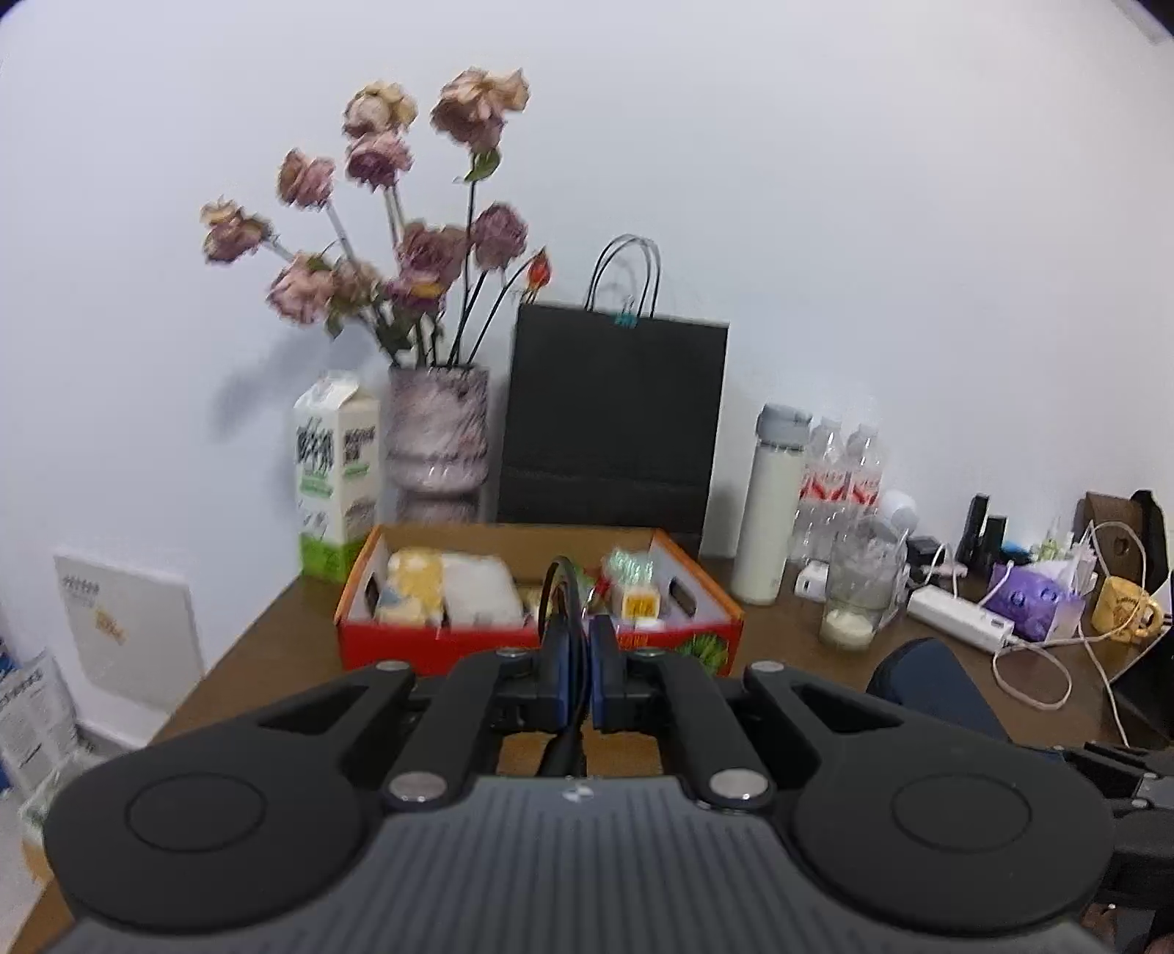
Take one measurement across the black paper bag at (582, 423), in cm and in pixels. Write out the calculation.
Actual size: about 25.3 cm
Edges: (504, 414), (716, 440)
Size in the image = sqrt((716 - 504)^2 + (440 - 414)^2) = 214 px
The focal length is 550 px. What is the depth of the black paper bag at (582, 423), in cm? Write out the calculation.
Distance from the camera = focal length * actual size / size in the image = 550 * 25.3 / 214 = 65.0 cm
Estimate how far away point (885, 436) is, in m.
0.775
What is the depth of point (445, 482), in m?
0.638
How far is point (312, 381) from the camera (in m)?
0.718
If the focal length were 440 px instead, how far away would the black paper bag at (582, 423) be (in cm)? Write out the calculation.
Distance from the camera = focal length * actual size / size in the image = 440 * 25.3 / 214 = 52.0 cm
